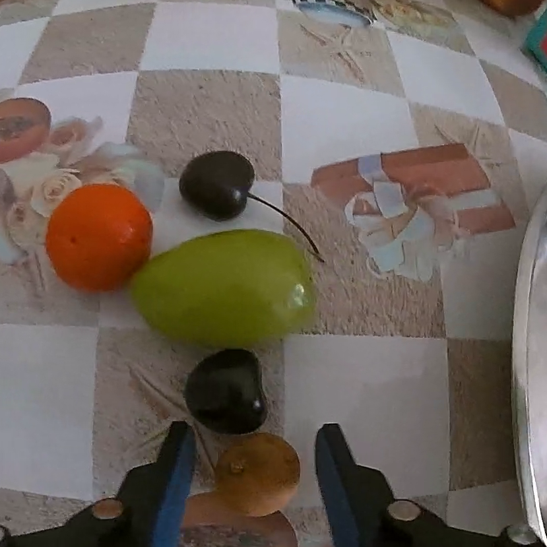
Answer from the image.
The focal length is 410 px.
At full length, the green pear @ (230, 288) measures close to 5 centimetres.
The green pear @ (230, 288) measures 3 centimetres across.
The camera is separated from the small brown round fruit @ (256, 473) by 11 centimetres.
